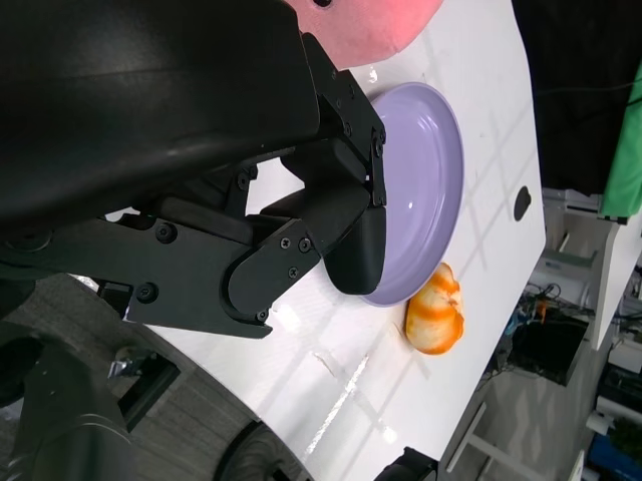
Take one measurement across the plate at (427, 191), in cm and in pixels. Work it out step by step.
Actual size: about 20.5 cm
Edges: (411, 296), (420, 82)
Size in the image = sqrt((420 - 411)^2 + (296 - 82)^2) = 214 px
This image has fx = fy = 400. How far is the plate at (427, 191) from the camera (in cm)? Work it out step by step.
Distance = focal length * actual size / size in the image = 400 * 20.5 / 214 = 38.3 cm
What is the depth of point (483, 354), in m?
0.688
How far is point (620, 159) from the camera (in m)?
0.848
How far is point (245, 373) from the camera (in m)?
0.302
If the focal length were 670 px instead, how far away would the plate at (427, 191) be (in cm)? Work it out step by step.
Distance = focal length * actual size / size in the image = 670 * 20.5 / 214 = 64.2 cm
